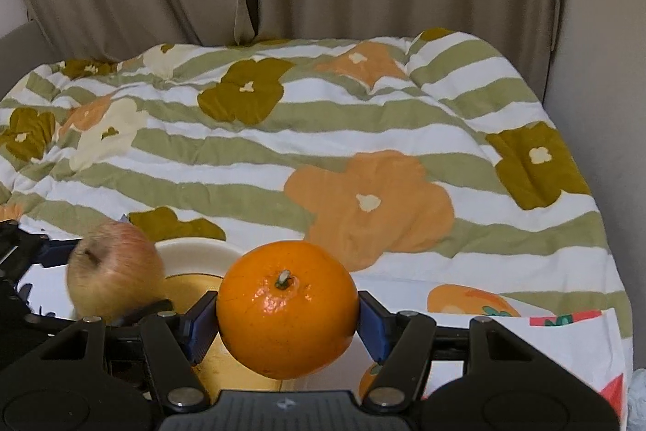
Quick check: width of the orange at (288,299)?
A. 5.2 centimetres
B. 21.3 centimetres
C. 10.5 centimetres
D. 2.6 centimetres
A
How far apart are the orange at (288,299) and the apple at (114,274) in real space, point to point?
A. 22.1 centimetres
B. 12.3 centimetres
C. 71.3 centimetres
D. 39.7 centimetres
B
I'd like the distance from the camera to the orange at (288,299).
A. 11.1 centimetres
B. 5.2 centimetres
A
